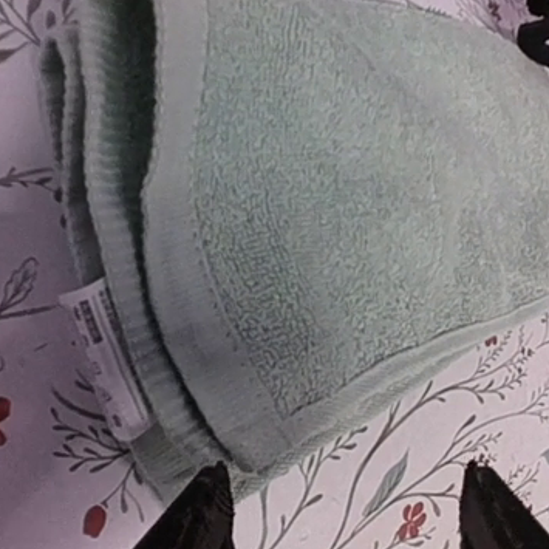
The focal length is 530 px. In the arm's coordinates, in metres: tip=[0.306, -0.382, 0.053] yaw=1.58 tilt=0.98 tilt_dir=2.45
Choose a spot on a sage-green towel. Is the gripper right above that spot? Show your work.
Sage-green towel: pixel (367, 203)
Where the gripper would land: (282, 472)
Gap right in the picture ≈ 0.031 m
Gap up in the picture ≈ 0.069 m
Picture right, in the arm's axes = (cos(yaw), sin(yaw)) = (cos(1.58), sin(1.58)) = (-0.009, 1.000)
Picture up, in the arm's axes = (-sin(yaw), cos(yaw)) = (-1.000, -0.009)
Move = gap right × picture right + gap up × picture up = 0.031 × (-0.009, 1.000) + 0.069 × (-1.000, -0.009) = (-0.069, 0.030) m
Goal = tip + move = (0.306, -0.382) + (-0.069, 0.030) = (0.237, -0.352) m
Distance to move = √((-0.069)² + 0.030²) = 0.075 m
Lined up (within 0.02 m)? 0.075 ≥ 0.02, so no
